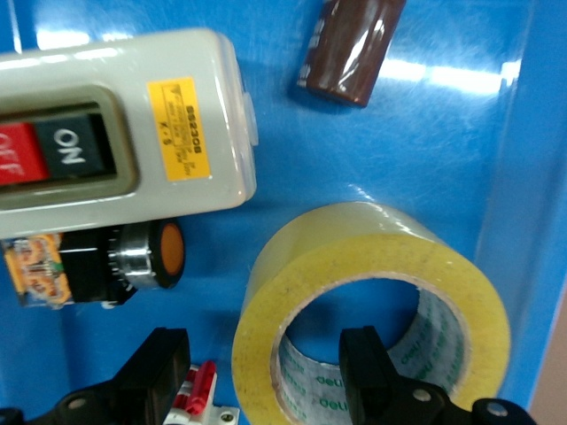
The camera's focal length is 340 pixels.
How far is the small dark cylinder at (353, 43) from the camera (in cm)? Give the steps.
Physical size ≈ 2.8 cm
Edge pixels: (314, 28), (384, 55)
Size in the image = sqrt((384 - 314)^2 + (55 - 28)^2) = 75 px
Distance from the camera = focal length * physical size / size in the image = 340 * 2.8 / 75 = 12.7 cm
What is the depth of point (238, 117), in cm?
11.2
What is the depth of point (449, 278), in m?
0.124
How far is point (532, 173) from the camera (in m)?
0.147
